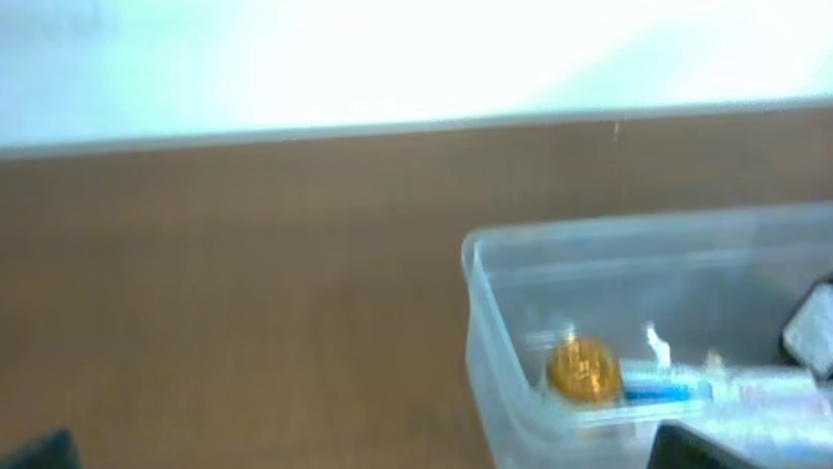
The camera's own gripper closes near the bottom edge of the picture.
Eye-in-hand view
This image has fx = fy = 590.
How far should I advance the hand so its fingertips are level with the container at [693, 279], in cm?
27.2
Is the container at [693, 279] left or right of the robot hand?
right
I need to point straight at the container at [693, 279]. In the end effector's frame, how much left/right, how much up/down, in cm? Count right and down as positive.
(21.8, 11.6)
